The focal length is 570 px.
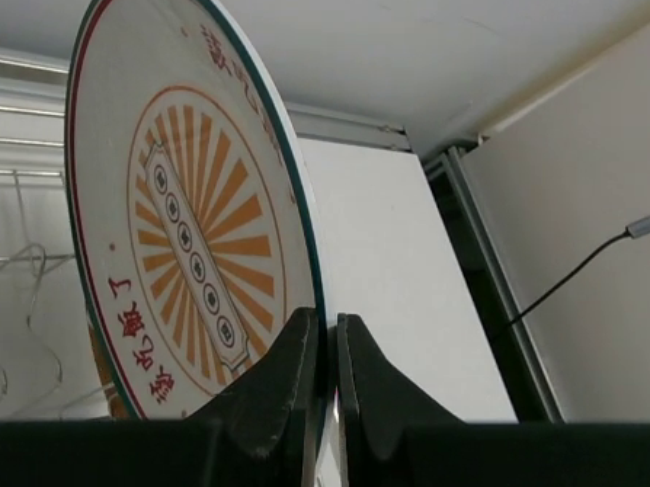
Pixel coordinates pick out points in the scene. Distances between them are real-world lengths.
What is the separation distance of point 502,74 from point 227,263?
0.687 metres

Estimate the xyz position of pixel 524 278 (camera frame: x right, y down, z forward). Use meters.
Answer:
(0.303, 0.053, 0.866)

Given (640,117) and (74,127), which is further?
(640,117)

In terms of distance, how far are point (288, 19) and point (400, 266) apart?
0.919ft

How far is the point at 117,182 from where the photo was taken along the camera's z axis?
0.824 feet

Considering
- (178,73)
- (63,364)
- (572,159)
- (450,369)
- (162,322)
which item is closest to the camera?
(178,73)

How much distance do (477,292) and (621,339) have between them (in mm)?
221

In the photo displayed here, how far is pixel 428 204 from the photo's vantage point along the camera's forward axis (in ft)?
2.350

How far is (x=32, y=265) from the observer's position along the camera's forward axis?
38.2cm

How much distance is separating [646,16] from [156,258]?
76.8cm

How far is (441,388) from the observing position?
58.7 centimetres

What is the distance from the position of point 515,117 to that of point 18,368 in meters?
0.756

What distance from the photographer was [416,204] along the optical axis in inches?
27.63

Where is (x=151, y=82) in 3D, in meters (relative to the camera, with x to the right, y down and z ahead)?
(-0.065, -0.061, 0.215)

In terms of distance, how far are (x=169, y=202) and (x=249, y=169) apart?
2.16 inches

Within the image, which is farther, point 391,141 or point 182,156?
point 391,141

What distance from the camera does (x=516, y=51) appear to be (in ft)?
2.412

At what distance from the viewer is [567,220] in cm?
81.8

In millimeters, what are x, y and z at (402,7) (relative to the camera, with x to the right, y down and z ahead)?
(79, -242, 581)

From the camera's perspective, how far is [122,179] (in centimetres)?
24.8

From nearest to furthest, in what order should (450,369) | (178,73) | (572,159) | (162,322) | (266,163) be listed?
(266,163) → (178,73) → (162,322) → (450,369) → (572,159)

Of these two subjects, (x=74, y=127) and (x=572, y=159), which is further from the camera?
(x=572, y=159)

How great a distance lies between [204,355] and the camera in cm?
22.8
